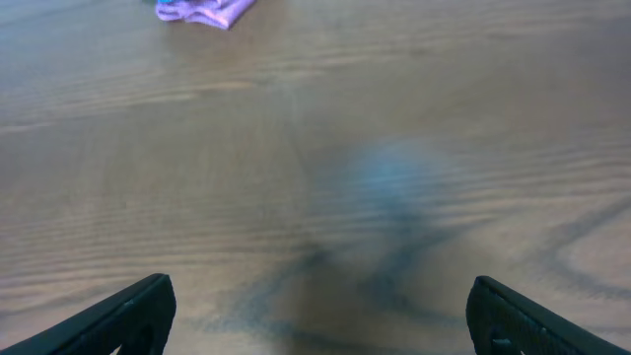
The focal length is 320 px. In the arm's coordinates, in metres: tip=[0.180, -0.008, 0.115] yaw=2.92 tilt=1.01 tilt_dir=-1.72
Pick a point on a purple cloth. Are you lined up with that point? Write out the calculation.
Purple cloth: pixel (220, 15)
Spot straight below the gripper: (338, 335)
Gap right in the picture: about -0.130 m
Gap up in the picture: about 0.340 m
Picture right, in the arm's axes = (cos(yaw), sin(yaw)) = (cos(2.92), sin(2.92)) = (-0.976, 0.220)
Picture up, in the arm's axes = (-sin(yaw), cos(yaw)) = (-0.220, -0.976)
Move = gap right * picture right + gap up * picture up = -0.130 * (-0.976, 0.220) + 0.340 * (-0.220, -0.976) = (0.052, -0.360) m
New position = tip + move = (0.180, -0.008) + (0.052, -0.360) = (0.232, -0.368) m
Distance to move = sqrt(0.052^2 + (-0.360)^2) = 0.364 m
Lined up (within 0.02 m)? 0.364 >= 0.02, so no
